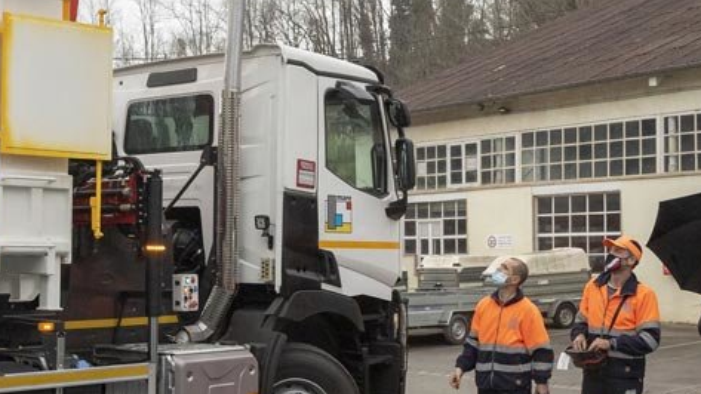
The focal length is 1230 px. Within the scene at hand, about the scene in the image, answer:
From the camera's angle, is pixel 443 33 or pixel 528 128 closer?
pixel 528 128

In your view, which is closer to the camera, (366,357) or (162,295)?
(162,295)

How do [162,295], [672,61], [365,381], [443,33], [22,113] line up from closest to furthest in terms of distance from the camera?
1. [22,113]
2. [162,295]
3. [365,381]
4. [672,61]
5. [443,33]

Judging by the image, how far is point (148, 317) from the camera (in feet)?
24.3

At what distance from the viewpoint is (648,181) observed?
73.7ft

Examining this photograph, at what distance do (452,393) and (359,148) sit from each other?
6484mm

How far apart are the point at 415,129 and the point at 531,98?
3.55 m

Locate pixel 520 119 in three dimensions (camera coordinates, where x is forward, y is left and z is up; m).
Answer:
(25.02, -3.38, 1.56)

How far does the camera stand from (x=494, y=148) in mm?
25570

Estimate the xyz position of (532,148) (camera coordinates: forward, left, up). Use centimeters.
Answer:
(2478, -357, 96)

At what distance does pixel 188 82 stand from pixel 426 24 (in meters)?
43.1

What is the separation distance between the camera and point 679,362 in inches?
700

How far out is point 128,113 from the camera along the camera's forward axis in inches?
376

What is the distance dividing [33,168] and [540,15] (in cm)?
3934

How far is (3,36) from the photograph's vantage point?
20.5 ft

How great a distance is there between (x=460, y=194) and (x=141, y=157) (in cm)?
1732

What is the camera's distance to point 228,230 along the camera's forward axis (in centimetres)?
839

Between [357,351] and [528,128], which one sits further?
[528,128]

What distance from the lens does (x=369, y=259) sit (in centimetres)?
925

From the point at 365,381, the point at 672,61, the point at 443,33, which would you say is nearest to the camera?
the point at 365,381

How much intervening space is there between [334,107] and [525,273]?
1.81 meters

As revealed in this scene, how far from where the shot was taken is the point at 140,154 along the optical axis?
370 inches

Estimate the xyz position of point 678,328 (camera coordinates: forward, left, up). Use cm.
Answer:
(2171, -551, -220)
